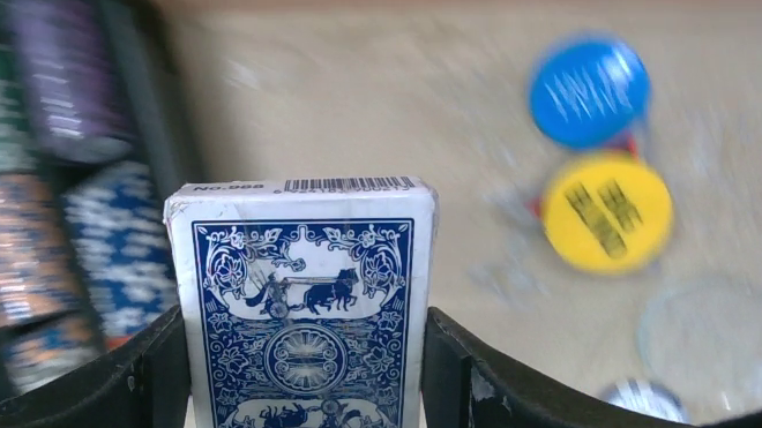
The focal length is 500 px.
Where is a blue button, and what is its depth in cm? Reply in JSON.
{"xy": [590, 84], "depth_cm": 22.7}
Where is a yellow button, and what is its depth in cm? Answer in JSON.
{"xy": [607, 205], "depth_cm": 21.6}
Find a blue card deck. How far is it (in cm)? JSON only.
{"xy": [301, 252], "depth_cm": 11.7}
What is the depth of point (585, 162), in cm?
21.8
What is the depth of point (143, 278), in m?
0.22
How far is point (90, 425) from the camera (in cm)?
7.4
